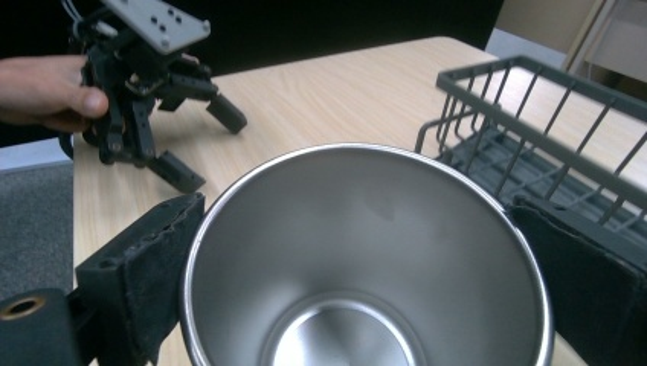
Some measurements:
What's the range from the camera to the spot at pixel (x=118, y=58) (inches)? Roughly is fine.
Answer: 10 inches
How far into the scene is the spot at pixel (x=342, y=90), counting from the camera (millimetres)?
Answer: 431 millimetres
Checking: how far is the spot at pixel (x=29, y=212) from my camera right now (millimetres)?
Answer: 1097 millimetres
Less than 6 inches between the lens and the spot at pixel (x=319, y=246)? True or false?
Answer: true
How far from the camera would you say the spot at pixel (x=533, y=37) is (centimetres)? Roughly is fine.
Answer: 156 centimetres
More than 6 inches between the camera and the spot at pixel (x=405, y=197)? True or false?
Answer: false
